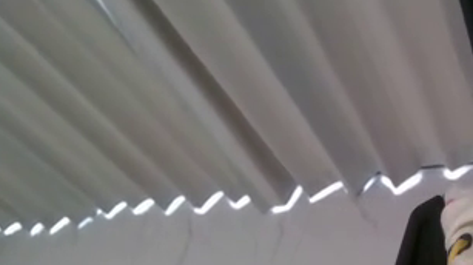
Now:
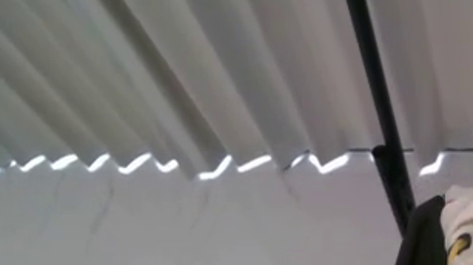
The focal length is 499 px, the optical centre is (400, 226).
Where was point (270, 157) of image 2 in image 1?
[341, 184]
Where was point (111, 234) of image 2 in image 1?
out of view
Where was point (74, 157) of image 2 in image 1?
[152, 202]
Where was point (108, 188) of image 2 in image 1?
[187, 230]
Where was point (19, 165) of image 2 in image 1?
[104, 213]
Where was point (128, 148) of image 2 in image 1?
[201, 188]
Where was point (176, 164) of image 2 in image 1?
[248, 199]
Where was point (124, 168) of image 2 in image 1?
[199, 209]
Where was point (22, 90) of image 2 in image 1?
[100, 142]
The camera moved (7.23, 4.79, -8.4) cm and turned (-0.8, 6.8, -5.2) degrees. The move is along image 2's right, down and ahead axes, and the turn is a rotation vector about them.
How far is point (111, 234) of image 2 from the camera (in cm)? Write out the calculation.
Same point in image 1: out of view, so can't triangulate
Depth by eye ≈ 172.3 cm
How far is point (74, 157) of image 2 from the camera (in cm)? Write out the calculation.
Same point in image 1: (152, 202)
Lens distortion: small
Corrected for the turn = (152, 202) rotated by (0.8, -6.8, 5.2) degrees = (77, 166)
Shift in y = 166 − 157 = 9 px, too small to triangulate
Depth by eye ≈ 198.7 cm
